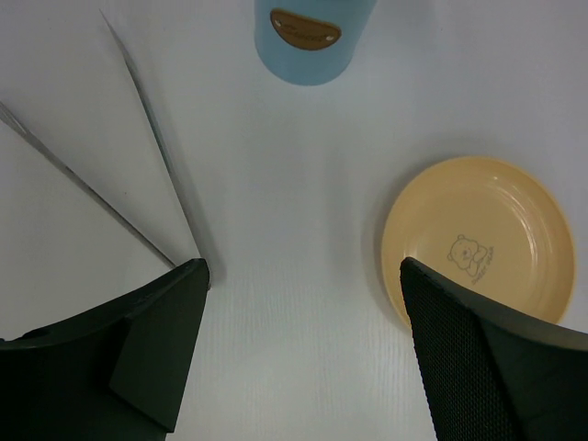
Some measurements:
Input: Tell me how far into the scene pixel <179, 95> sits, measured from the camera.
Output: 35.4 centimetres
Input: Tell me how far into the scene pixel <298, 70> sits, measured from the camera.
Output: 34.3 centimetres
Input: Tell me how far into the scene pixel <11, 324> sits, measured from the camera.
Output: 31.7 centimetres
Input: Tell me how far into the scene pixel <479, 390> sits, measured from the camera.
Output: 8.3 centimetres
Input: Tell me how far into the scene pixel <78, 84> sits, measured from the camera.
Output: 34.5 centimetres
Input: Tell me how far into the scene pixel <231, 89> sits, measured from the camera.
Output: 36.1 centimetres
